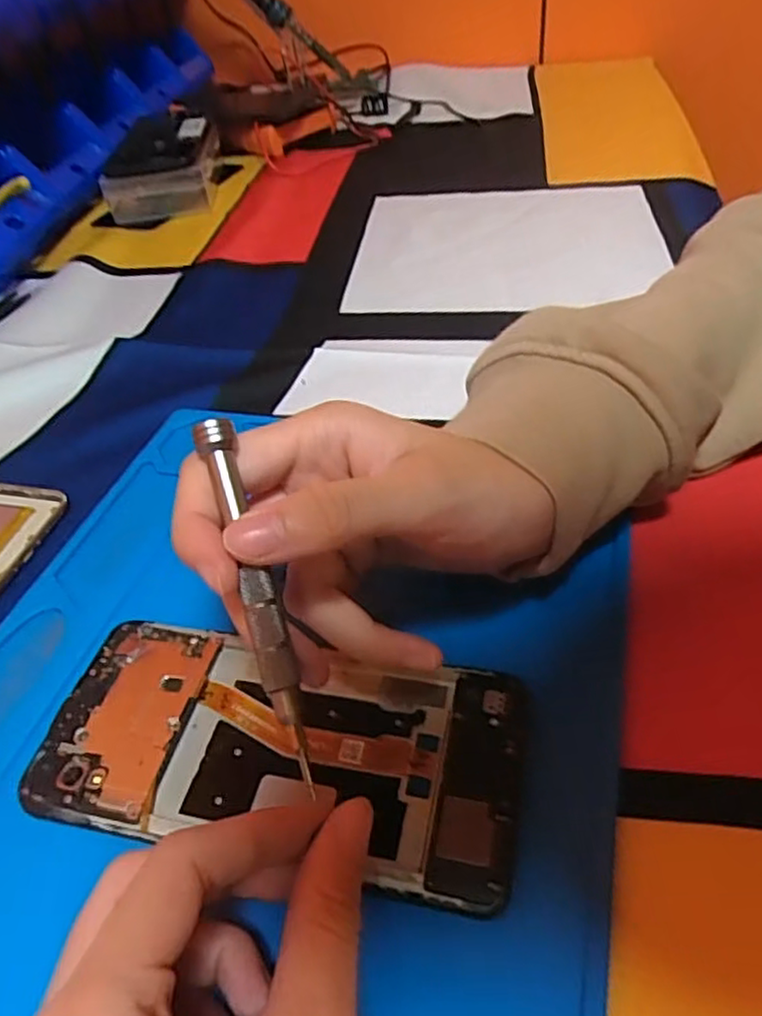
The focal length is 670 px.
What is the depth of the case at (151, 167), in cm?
59.1
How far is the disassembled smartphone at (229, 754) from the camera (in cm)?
21.2
